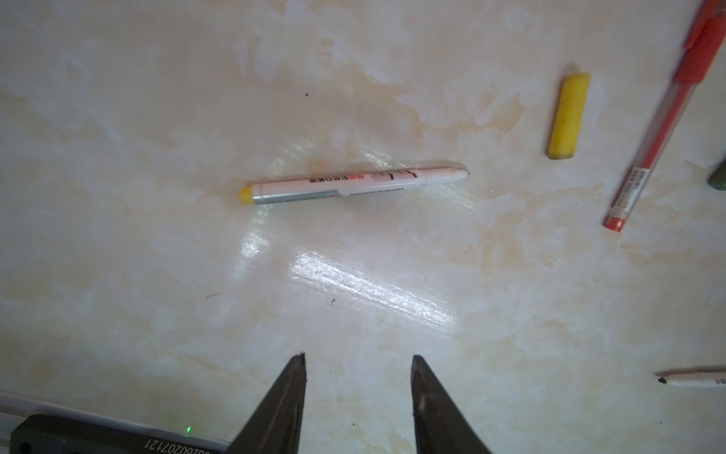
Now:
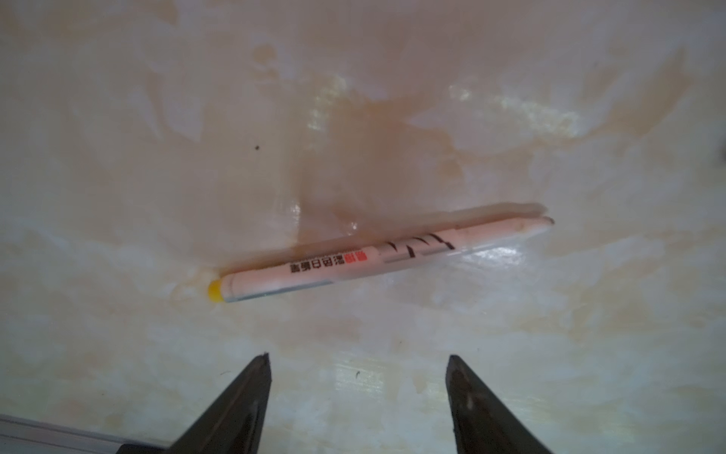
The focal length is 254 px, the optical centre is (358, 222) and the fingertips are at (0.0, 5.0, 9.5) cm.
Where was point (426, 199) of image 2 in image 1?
[402, 149]
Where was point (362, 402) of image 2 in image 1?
[331, 336]
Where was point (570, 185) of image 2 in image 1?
[477, 154]
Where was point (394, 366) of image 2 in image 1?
[363, 292]
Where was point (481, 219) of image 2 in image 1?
[432, 167]
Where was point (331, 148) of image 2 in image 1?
[352, 106]
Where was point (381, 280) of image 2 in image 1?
[366, 204]
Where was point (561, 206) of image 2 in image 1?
[473, 166]
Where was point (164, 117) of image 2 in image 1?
[252, 62]
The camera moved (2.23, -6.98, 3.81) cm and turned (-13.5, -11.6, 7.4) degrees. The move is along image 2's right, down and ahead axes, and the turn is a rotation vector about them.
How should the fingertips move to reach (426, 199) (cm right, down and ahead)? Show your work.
Match in image 1: (402, 149)
Lens distortion: small
Corrected for the turn = (402, 149) rotated by (13.5, 11.6, -7.4) degrees = (450, 61)
Shift in y = 61 − 199 = -138 px
Pixels from centre = 61 − 222 = -161 px
Depth = (focal length × move down − pixels from centre × move ahead) ÷ shift = (254 × (-6.98) − (-161) × 3.81) ÷ (-138) = (-1772.92 − (-613.41)) ÷ (-138) = -1159.51 ÷ (-138) = 8.4 cm
Right of the camera = (x − centre x) × depth ÷ focal length = (426 − 358) × 8.4 ÷ 254 = 2.2 cm
Down from the camera = (y − centre y) × depth ÷ focal length = (199 − 222) × 8.4 ÷ 254 = -0.8 cm
From the fingertips = (right, down, depth) − fingertips = (2.2, -0.8, 8.4) − (0.0, 5.0, 9.5) = (2.2, -5.8, -1.1) cm
Would closing now pinch that exact spot? no
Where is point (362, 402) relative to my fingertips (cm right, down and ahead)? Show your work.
Match in image 1: (331, 336)
Lens distortion: small
Corrected for the turn = (331, 336) rotated by (13.5, 11.6, -7.4) degrees = (393, 269)
Shift in y = 269 − 402 = -133 px
Pixels from centre = 269 − 222 = 47 px
Depth = (focal length × move down − pixels from centre × move ahead) ÷ shift = (254 × (-6.98) − 47 × 3.81) ÷ (-133) = (-1772.92 − 179.07) ÷ (-133) = -1951.99 ÷ (-133) = 14.7 cm
Right of the camera ≈ 0.3 cm
Down from the camera ≈ 9.8 cm
From the fingertips = (right, down, depth) − fingertips = (0.3, 9.8, 14.7) − (0.0, 5.0, 9.5) = (0.3, 4.8, 5.2) cm
Would closing now pinch that exact spot? no
